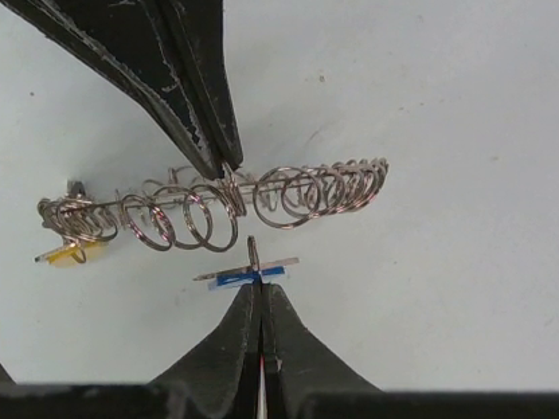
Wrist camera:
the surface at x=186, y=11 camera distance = 4.3 inches
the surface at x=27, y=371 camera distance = 10.7 inches
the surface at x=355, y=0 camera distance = 13.8 inches
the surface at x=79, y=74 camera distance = 11.7 inches
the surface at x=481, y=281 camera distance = 13.8 inches
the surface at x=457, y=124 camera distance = 14.2 inches
